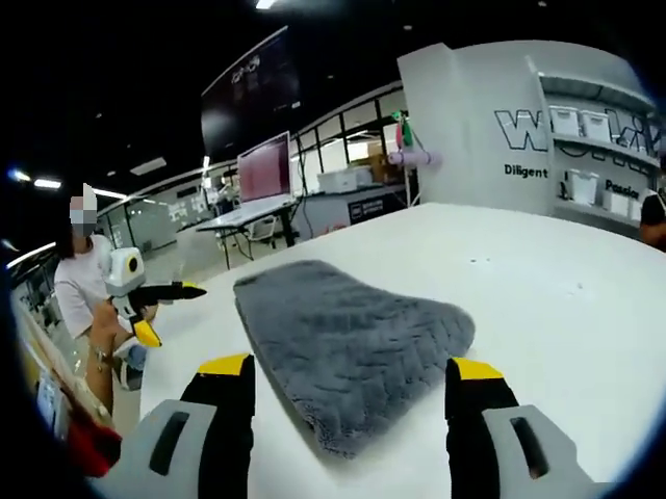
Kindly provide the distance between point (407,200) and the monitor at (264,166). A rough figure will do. In the real scene, point (407,200) and the monitor at (264,166) are separated by 2188 mm, point to point.
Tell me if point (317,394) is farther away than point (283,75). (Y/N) N.
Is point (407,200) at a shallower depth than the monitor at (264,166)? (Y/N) N.
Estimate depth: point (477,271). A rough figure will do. The depth of point (477,271) is 343 mm.
